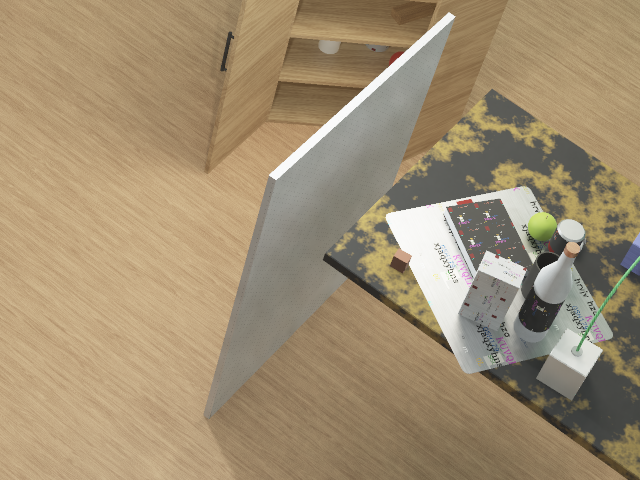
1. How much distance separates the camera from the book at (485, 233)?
365 cm
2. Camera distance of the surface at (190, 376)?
436 cm
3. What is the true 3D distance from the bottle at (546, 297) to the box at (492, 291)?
12 cm
